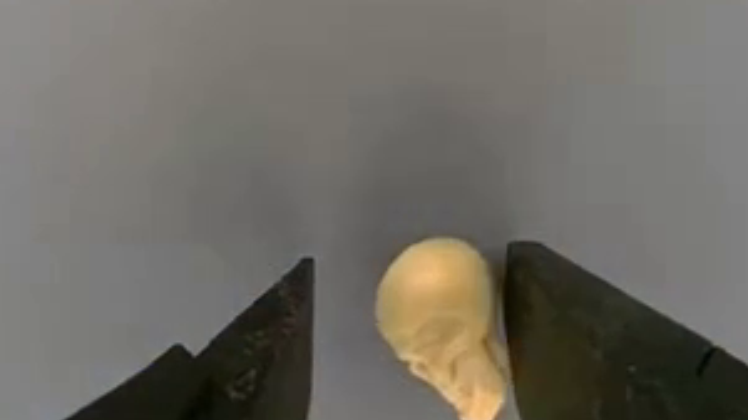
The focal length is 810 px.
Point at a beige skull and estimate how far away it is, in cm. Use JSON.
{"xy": [438, 294], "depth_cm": 10.2}
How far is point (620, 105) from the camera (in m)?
0.11
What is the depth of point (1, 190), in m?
0.11
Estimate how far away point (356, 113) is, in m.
0.11
